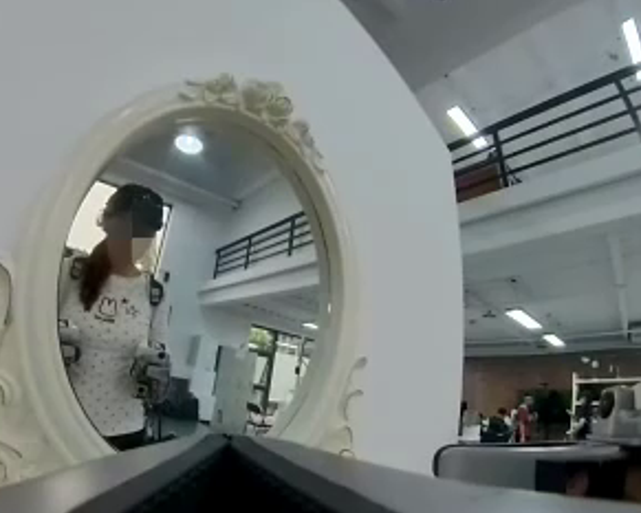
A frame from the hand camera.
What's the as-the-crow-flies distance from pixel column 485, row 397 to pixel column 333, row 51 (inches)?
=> 302.3 in
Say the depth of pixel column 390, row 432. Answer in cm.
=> 69.0 cm
